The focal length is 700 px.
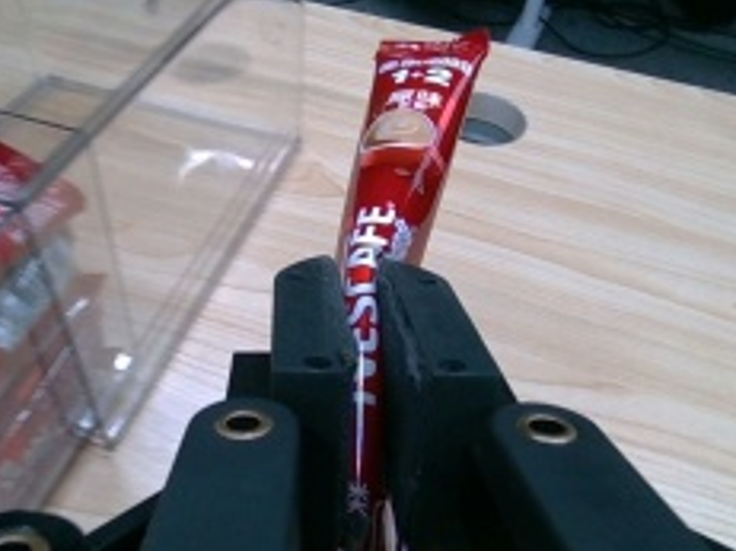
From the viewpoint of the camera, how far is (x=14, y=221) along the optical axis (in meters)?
0.145

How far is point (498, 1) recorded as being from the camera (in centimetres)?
180.8

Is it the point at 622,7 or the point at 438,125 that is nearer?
the point at 438,125

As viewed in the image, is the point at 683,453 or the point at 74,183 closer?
the point at 74,183

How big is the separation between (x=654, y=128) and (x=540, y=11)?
143.6 cm

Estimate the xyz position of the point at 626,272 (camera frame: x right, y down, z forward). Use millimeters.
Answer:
(109, -1, 309)

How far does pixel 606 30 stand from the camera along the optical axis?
1.781 meters

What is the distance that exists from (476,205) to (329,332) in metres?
0.255

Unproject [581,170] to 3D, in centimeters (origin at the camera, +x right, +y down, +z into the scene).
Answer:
(10.4, -5.2, 35.5)

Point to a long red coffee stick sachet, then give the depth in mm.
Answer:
(399, 154), 129 mm

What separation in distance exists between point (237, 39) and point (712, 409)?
216 millimetres

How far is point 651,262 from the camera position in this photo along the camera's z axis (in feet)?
1.032

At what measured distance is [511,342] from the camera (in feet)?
0.903

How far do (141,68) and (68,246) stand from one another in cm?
5.3

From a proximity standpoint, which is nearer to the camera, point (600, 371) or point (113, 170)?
point (113, 170)

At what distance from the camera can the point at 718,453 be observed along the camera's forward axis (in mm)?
251

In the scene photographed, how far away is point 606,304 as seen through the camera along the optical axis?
0.295 meters

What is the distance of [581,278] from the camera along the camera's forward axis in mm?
303
